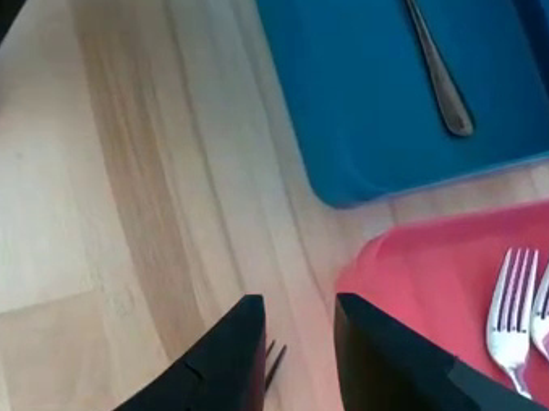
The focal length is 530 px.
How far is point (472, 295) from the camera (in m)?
0.29
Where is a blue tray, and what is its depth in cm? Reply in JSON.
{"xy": [530, 8], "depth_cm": 32.5}
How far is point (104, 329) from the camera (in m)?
0.25
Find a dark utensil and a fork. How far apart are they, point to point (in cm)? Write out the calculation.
Dark utensil: pixel (455, 114), depth ≈ 30.8 cm
Fork: pixel (515, 279), depth ≈ 29.3 cm
Offset in the image plane ≈ 10.0 cm
Depth offset = 30.8 - 29.3 = 1.5 cm
Distance = √(offset in the image plane² + depth offset²) = √(10.0² + 1.5²) = 10.1 cm
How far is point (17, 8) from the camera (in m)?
0.24
